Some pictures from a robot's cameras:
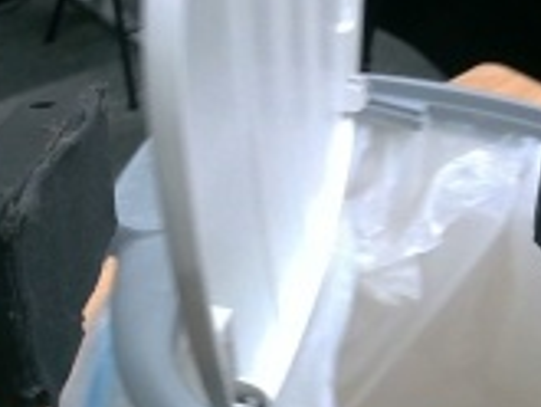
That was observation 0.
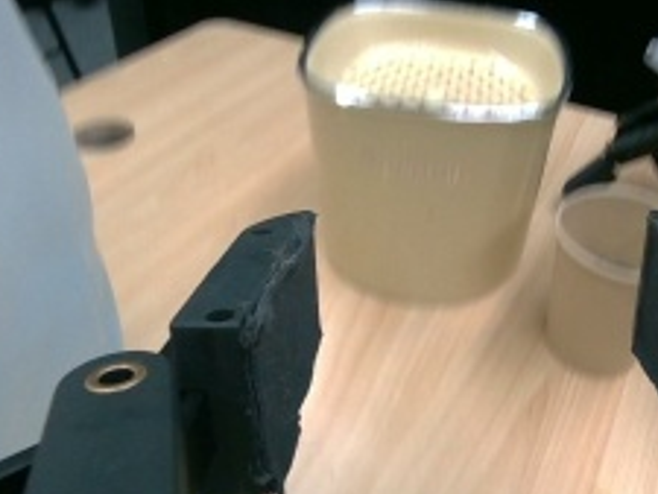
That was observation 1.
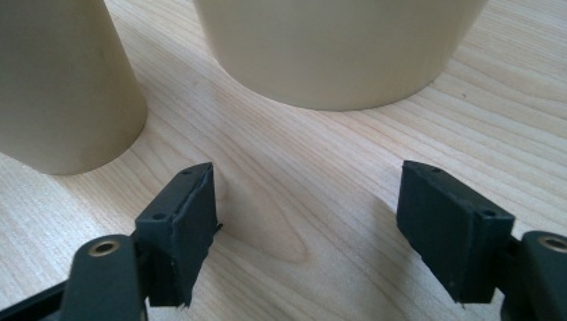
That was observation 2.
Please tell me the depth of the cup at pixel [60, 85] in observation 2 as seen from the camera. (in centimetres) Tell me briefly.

Close to 8.6 cm.

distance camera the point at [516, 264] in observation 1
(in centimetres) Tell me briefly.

38.8 cm.

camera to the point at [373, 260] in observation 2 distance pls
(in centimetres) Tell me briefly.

Around 10.0 cm.

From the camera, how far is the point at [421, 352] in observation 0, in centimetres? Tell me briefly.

It's about 30.4 cm away.

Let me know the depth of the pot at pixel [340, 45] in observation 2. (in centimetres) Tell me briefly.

About 10.2 cm from the camera.

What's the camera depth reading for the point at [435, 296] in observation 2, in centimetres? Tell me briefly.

Depth: 9.4 cm.

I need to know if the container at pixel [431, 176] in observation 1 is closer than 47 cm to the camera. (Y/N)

Y.

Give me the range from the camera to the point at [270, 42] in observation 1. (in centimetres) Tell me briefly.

Maybe 69.9 cm.

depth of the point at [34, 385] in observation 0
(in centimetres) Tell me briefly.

8.1 cm.

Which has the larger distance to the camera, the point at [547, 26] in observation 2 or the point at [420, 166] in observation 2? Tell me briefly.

Farther: the point at [547, 26] in observation 2

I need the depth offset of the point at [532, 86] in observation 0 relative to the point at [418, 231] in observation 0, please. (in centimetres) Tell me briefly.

Roughly 50.5 cm farther from the camera.

